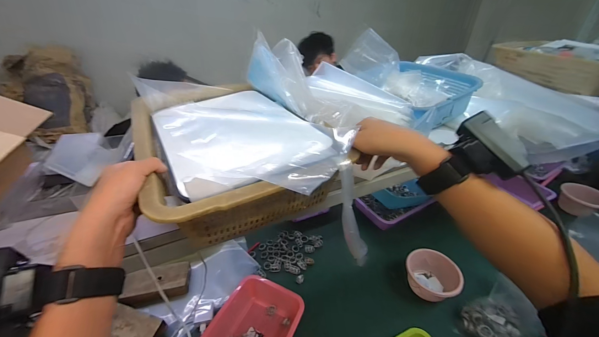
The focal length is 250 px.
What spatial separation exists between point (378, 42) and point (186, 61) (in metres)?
1.60

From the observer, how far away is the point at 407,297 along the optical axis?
2.723 ft

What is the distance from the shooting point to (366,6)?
1802 millimetres

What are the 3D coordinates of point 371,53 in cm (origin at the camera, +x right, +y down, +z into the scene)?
(17.5, -27.9, 60.8)

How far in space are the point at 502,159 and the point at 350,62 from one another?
48.1 centimetres

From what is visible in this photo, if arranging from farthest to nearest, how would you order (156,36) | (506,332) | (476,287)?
(156,36), (476,287), (506,332)

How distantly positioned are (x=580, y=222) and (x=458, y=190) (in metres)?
0.94

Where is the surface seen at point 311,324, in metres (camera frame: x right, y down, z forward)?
(0.032, 0.432, 0.696)

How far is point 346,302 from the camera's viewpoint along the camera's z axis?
2.555 feet

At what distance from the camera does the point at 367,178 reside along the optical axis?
45.4cm

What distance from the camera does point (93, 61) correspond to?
1720 mm

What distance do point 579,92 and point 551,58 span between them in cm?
14.3

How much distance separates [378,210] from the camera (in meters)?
0.99

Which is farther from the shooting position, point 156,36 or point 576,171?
point 156,36

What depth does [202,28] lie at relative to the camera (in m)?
1.67

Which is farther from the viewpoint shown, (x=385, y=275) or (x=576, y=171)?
(x=576, y=171)

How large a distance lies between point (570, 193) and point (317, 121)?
134.4 cm

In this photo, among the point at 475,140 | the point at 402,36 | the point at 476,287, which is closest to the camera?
the point at 475,140

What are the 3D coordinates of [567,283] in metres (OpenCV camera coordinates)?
(0.211, 0.090, 0.198)

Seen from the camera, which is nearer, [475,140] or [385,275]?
[475,140]

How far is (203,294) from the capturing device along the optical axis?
2.372 ft

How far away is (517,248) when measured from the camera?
0.23 m

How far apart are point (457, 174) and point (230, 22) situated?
1.82 m
